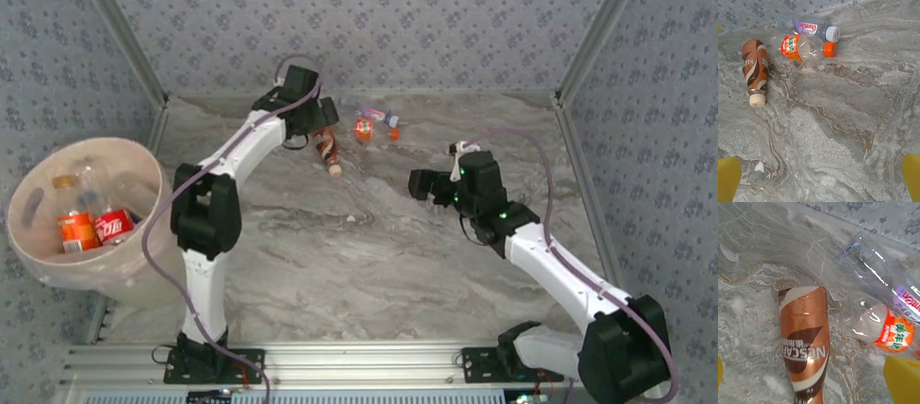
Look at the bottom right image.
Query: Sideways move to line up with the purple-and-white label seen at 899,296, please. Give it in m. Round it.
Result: 0.13 to the right
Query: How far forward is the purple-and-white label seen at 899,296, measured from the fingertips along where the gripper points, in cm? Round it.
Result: 13
